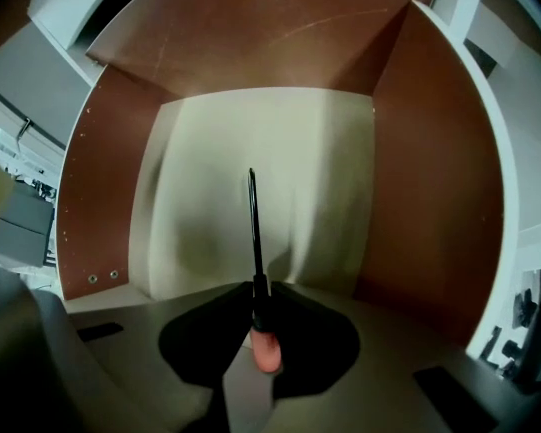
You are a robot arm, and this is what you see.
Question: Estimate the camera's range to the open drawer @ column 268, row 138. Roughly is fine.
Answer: Approx. 13 centimeters

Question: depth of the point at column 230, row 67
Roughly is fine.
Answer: Approx. 11 centimeters

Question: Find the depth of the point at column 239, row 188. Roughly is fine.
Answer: Approx. 13 centimeters

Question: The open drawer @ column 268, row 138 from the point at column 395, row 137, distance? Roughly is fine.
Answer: Approx. 11 centimeters

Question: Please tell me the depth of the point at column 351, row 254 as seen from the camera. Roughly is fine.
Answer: Approx. 12 centimeters

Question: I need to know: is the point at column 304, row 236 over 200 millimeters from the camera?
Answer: No

